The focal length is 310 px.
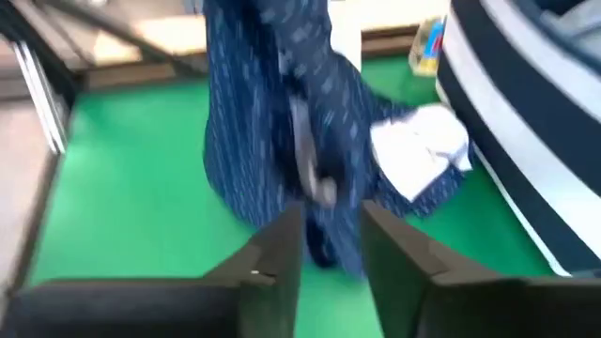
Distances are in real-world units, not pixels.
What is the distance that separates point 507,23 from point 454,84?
16.9 centimetres

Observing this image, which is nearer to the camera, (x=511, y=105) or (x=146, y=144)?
(x=511, y=105)

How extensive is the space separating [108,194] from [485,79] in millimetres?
549

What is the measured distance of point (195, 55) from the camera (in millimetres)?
582

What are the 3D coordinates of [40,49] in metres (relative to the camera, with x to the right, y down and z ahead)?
(-0.411, -0.191, 0.476)

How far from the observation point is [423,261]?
2.54 inches

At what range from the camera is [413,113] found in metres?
0.460

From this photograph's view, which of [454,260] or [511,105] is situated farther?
[511,105]

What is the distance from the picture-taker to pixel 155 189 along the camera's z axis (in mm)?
462

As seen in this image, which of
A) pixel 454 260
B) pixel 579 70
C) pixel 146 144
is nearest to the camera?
pixel 454 260

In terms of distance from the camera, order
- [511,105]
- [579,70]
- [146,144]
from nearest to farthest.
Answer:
[579,70], [511,105], [146,144]

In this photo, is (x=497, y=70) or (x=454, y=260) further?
(x=497, y=70)

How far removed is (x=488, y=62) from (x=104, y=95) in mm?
621

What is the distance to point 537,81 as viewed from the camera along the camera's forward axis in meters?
0.289

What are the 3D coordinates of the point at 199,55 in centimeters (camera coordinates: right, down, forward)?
(-19.5, -22.0, 58.3)

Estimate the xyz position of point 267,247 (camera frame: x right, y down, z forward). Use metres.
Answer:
(-0.008, 0.018, 0.070)

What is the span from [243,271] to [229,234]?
0.381 metres

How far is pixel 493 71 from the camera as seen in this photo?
1.152ft

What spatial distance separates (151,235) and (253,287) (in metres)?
0.441

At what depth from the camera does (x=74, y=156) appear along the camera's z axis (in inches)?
19.51

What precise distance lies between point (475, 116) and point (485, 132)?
2.8 cm

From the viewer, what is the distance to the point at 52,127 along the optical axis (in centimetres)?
49.4

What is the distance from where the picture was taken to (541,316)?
3.6 centimetres
